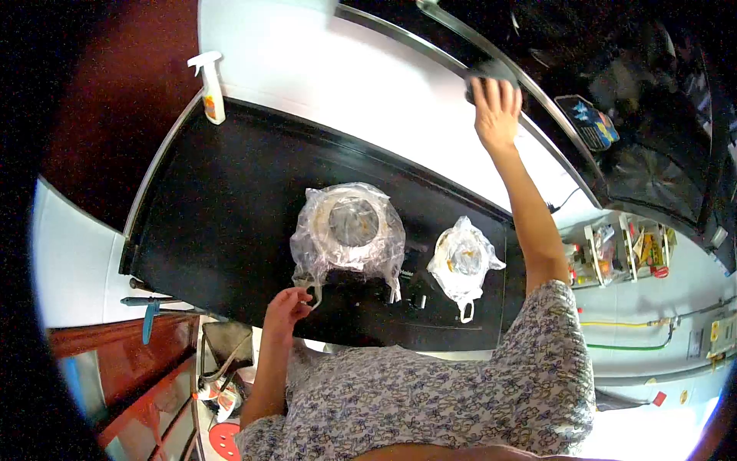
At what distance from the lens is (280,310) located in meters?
0.370

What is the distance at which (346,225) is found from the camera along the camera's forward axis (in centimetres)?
59.0

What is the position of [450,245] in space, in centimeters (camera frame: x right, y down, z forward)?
(17.7, 3.4, 74.3)

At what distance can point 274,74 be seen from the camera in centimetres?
48.0

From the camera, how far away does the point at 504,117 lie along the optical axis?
334mm

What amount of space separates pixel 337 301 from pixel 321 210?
268 mm

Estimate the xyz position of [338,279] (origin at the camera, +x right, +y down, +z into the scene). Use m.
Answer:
(-0.152, 0.121, 0.620)

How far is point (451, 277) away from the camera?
734 millimetres

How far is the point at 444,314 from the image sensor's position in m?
0.743

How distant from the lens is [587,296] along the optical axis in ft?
2.888

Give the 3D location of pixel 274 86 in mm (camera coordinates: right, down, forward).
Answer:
(-344, -424, 507)

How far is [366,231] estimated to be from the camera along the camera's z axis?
2.047 ft

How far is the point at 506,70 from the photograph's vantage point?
0.259 metres
